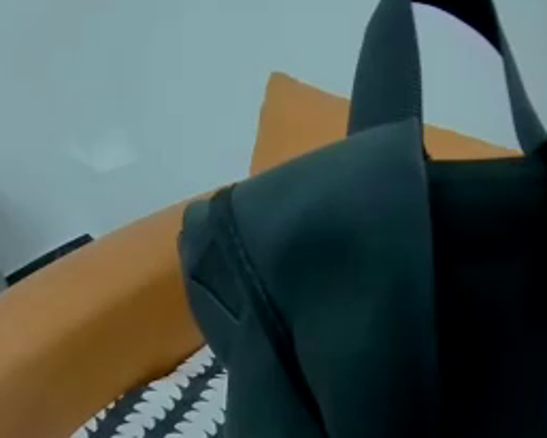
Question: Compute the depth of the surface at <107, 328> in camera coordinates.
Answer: 347 mm from the camera.

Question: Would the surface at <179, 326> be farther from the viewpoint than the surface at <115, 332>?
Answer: yep

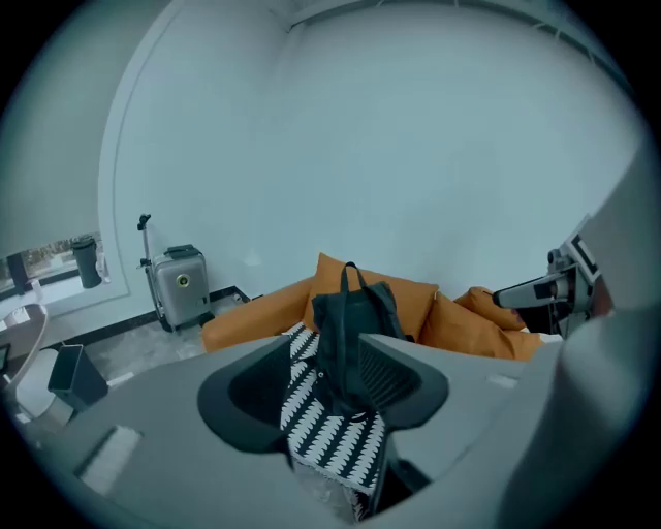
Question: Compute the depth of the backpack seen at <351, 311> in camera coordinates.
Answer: 415 mm from the camera.

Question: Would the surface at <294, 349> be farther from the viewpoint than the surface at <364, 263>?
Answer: nope

